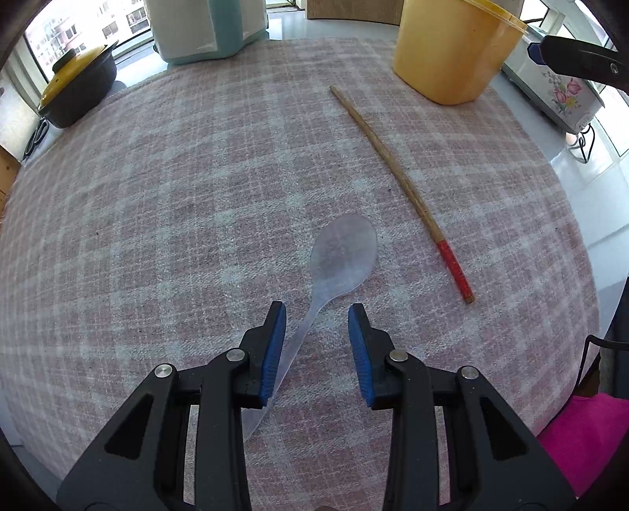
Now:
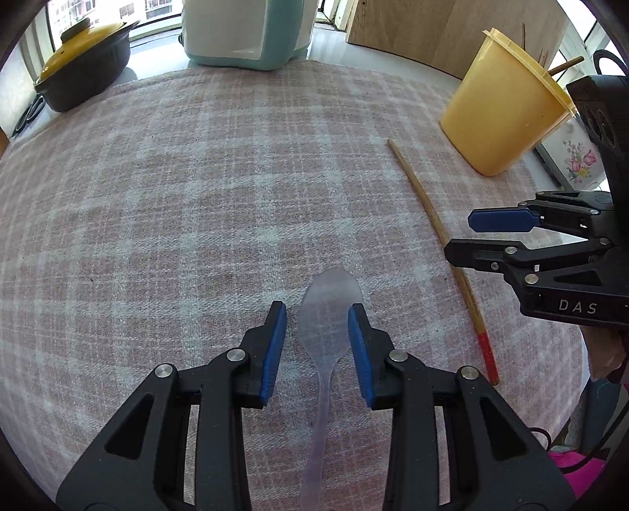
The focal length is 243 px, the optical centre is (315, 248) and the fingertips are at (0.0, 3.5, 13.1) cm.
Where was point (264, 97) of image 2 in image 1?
[225, 77]
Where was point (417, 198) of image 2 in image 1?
[357, 127]
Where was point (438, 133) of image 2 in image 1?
[389, 75]
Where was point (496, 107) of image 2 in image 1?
[437, 37]
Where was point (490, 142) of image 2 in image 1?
[439, 70]
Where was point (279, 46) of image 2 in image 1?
[229, 34]
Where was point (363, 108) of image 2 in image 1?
[309, 68]
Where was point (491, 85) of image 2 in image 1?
[427, 19]
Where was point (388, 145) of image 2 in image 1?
[330, 91]
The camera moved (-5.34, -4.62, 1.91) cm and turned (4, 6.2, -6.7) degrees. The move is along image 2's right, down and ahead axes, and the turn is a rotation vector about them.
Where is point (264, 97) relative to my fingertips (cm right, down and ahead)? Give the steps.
Same point in image 1: (225, 77)
Lens distortion: too large to triangulate
Estimated depth ≈ 18.9 cm
Right of the camera ≈ -4.7 cm
Down from the camera ≈ -13.9 cm
Offset = (right, down, depth) − fingertips = (-4.7, -13.9, 18.9) − (0.0, 3.5, 13.1) = (-4.7, -17.4, 5.8) cm
Between the fingers? no
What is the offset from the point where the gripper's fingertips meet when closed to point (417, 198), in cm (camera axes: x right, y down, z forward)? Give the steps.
Same point in image 1: (357, 127)
Lens distortion: large, but it has little effect on this depth
With the camera's turn undone = (357, 127) rotated by (-4, -6.2, 6.7) degrees = (342, 153)
Disparity in x = 342 − 417 = -75 px
Pixels from centre = 342 − 315 = 27 px
Depth = (focal length × move right − pixels from centre × move ahead) / disparity = (243 × (-5.34) − 27 × 1.91) / (-75) = (-1297.62 − 51.57) / (-75) = -1349.19 / (-75) = 18.0 cm
Right of the camera ≈ 8.2 cm
Down from the camera ≈ -4.0 cm
Offset = (right, down, depth) − fingertips = (8.2, -4.0, 18.0) − (0.0, 3.5, 13.1) = (8.2, -7.5, 4.9) cm
Between the fingers? no
